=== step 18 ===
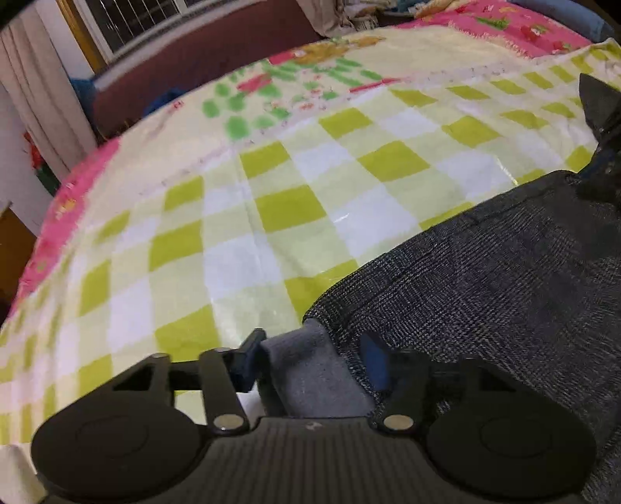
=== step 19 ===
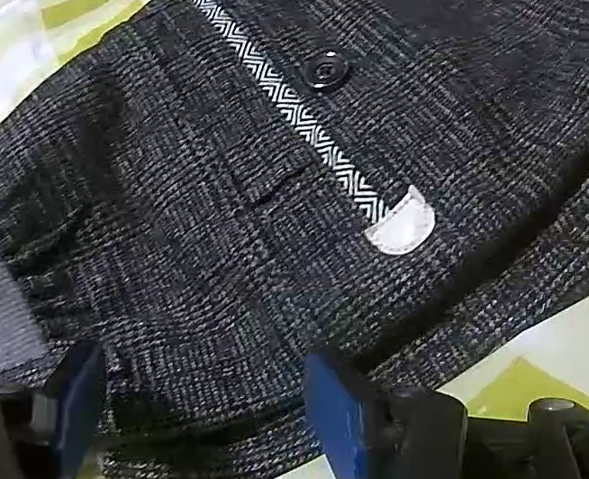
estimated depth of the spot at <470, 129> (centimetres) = 18.3
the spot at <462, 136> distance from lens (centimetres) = 18.2
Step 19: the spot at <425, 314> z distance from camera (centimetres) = 16.3
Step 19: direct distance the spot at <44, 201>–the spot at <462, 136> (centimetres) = 12.8
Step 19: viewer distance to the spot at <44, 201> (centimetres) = 20.2
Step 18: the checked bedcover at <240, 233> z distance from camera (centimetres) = 24.2
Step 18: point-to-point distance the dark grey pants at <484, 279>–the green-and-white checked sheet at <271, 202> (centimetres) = 19.7
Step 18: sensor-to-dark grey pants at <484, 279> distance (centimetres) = 15.2
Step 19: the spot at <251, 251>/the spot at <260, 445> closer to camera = spot at <260, 445>
